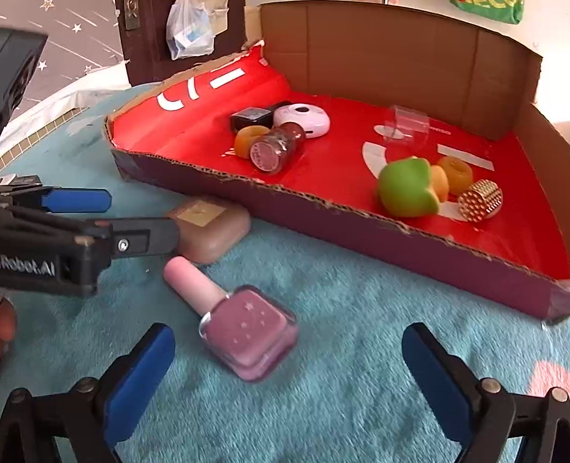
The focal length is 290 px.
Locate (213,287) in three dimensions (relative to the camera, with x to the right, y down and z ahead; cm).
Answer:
(-3.5, 2.7, 13.3)

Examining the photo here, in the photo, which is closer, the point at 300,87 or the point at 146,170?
the point at 146,170

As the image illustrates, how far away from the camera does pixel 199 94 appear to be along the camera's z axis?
0.913 feet

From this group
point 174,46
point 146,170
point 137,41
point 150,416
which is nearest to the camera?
point 150,416

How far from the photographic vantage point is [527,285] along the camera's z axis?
0.332ft

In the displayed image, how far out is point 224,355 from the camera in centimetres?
10.6

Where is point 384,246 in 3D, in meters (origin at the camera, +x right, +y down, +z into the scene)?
(0.051, 0.007, 0.140)

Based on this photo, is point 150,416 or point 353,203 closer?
point 150,416

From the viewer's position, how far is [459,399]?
0.195ft

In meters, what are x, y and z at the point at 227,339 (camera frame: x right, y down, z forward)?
(-0.024, 0.044, 0.109)

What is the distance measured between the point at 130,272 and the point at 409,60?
355 mm

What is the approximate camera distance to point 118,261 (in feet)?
0.532

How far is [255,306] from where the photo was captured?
12.0 centimetres

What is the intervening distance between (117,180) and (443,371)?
0.278m

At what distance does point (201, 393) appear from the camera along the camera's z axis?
10.7cm

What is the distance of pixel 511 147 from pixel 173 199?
1.162ft

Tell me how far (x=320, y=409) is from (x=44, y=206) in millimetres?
211

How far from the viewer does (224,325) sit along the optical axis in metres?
0.113

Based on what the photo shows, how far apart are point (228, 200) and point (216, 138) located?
119 mm

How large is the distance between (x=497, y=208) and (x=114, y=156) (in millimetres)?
312

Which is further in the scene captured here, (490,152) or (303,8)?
(303,8)

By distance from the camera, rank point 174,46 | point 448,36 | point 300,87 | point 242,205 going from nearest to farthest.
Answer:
point 242,205, point 448,36, point 300,87, point 174,46

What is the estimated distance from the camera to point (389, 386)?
0.351 ft
